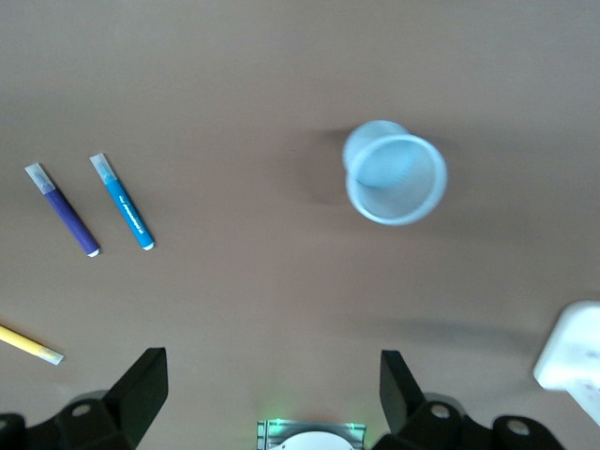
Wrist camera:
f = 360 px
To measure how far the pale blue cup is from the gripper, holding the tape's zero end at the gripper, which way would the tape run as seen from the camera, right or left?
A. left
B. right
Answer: B
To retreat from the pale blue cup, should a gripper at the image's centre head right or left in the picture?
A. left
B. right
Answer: A
